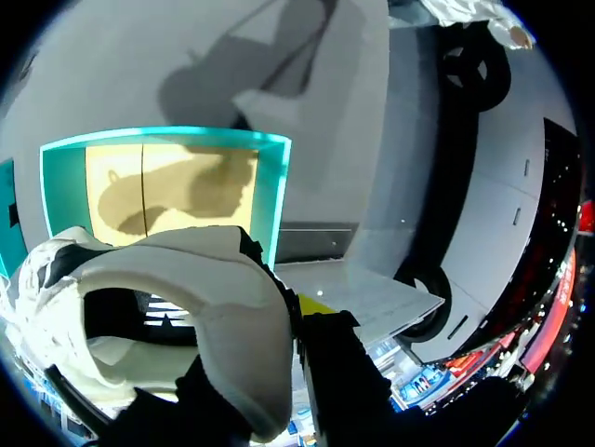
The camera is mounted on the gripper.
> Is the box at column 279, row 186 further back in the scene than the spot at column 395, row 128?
no
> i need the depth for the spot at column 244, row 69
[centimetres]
26.3 centimetres, roughly.
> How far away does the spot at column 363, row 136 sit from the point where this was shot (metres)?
Depth: 0.395 metres.
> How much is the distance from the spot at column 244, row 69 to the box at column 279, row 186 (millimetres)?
About 240 millimetres apart.
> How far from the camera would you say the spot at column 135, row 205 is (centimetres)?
The depth is 27.8 centimetres.
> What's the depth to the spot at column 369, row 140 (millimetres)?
That's 405 millimetres.
